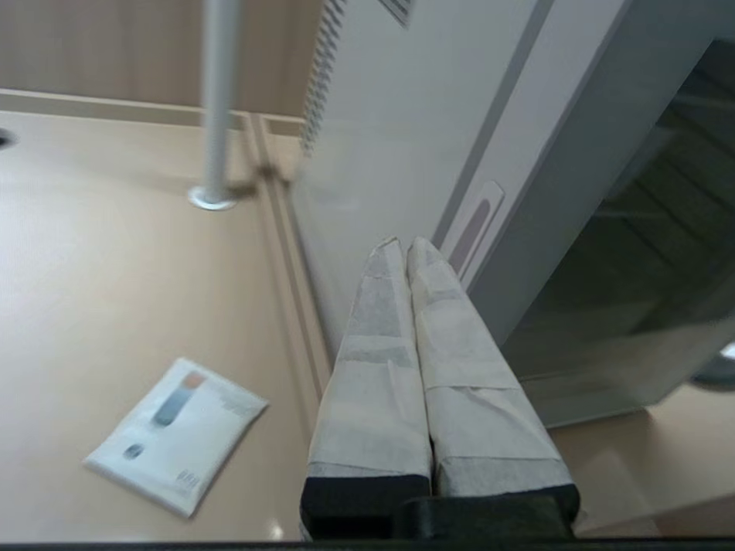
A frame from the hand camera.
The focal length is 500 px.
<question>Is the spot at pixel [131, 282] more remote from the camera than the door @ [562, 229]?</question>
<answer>yes</answer>
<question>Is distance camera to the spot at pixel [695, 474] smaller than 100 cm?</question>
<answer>yes</answer>
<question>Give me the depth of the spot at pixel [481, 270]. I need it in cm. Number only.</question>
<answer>28.9</answer>
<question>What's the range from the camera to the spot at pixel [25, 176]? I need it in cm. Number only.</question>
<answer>62.8</answer>
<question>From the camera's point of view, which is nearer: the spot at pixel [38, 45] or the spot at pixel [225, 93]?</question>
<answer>spot at pixel [225, 93]</answer>
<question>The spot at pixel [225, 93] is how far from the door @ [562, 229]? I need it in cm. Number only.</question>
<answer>44.2</answer>
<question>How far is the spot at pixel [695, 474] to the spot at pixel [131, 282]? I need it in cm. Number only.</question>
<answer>65.9</answer>
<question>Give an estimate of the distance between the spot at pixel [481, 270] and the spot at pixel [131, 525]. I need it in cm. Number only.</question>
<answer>32.7</answer>
